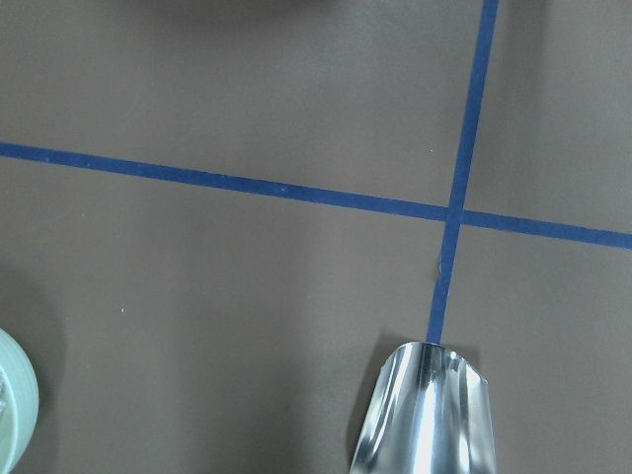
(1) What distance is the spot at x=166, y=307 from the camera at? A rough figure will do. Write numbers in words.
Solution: Thirty-three centimetres
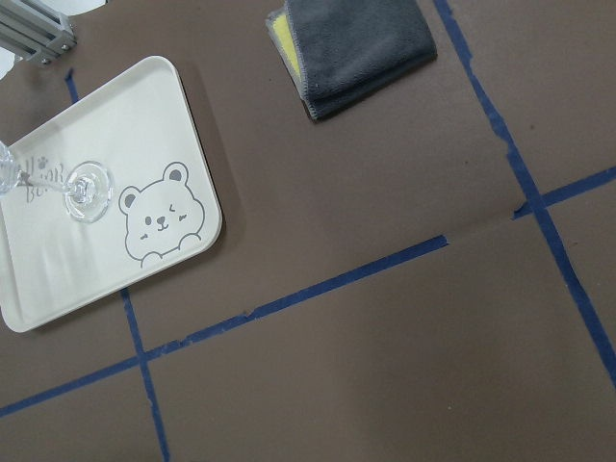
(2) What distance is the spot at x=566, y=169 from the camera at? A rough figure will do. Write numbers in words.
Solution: Thirty-four centimetres
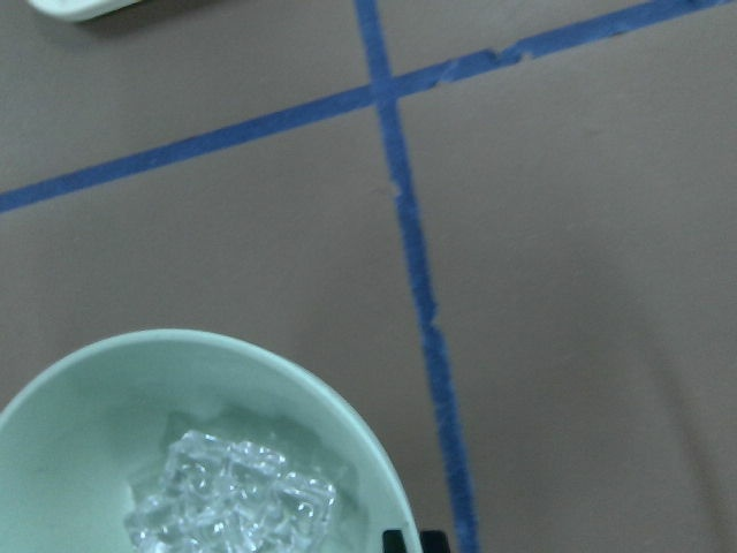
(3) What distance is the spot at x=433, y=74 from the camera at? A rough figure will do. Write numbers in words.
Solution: Twenty-three centimetres
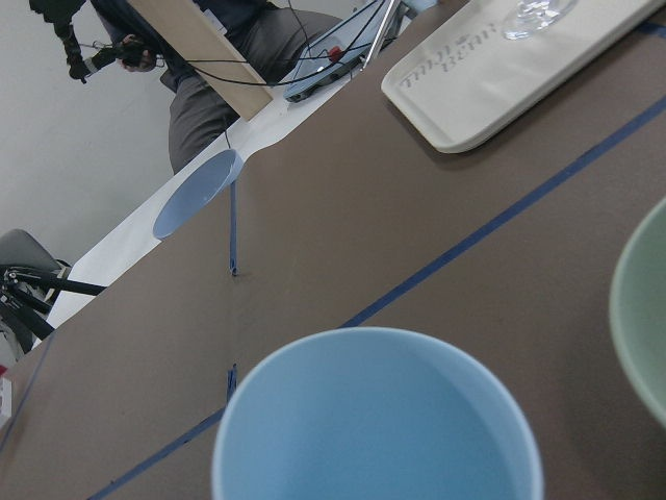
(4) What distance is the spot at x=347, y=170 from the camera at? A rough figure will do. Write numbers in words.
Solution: Forty-nine centimetres
